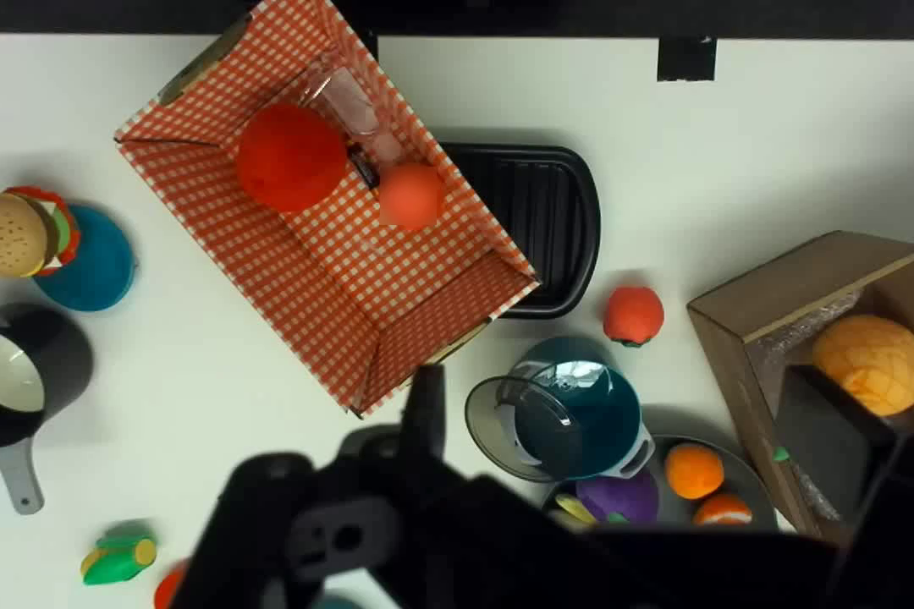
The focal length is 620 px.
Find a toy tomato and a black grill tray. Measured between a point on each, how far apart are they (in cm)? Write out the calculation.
Toy tomato: at (634, 315), depth ≈ 54.8 cm
Black grill tray: at (551, 228), depth ≈ 55.9 cm
Gap in the image plane ≈ 10.7 cm
Depth gap = 55.9 - 54.8 = 1.1 cm
Distance = √(gap in the image plane² + depth gap²) = √(10.7² + 1.1²) = 10.8 cm
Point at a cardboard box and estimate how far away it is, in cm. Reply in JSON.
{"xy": [809, 279], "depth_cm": 51.0}
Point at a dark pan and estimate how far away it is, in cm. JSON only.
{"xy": [750, 485], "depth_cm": 60.5}
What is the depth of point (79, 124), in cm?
54.0
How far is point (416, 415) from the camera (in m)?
0.129
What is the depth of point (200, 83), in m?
0.425
